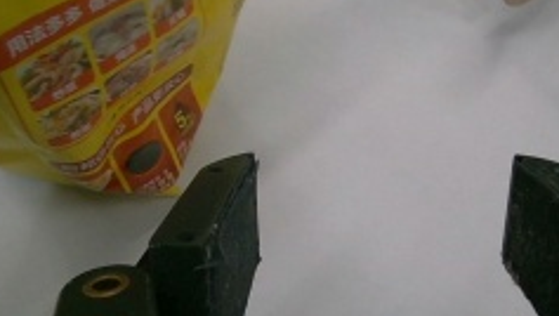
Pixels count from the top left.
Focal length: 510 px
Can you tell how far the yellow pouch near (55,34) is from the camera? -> Around 10.1 cm.
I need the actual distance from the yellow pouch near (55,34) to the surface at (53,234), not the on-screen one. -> Around 9.0 cm.
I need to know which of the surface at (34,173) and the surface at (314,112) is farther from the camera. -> The surface at (314,112).
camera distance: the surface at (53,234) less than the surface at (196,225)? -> No.
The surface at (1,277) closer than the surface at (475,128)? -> Yes.
